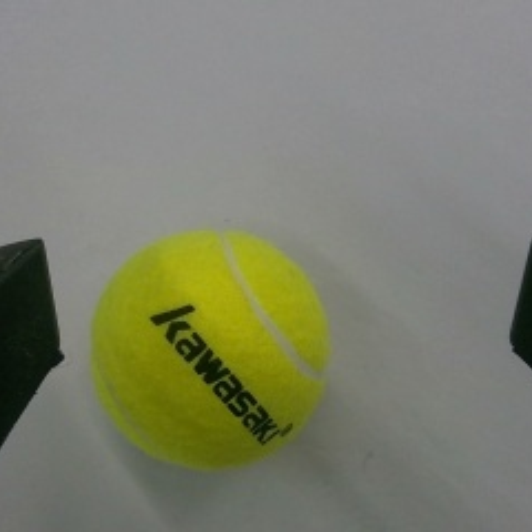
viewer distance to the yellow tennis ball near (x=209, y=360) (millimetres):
106
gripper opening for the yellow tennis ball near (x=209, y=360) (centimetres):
5.9
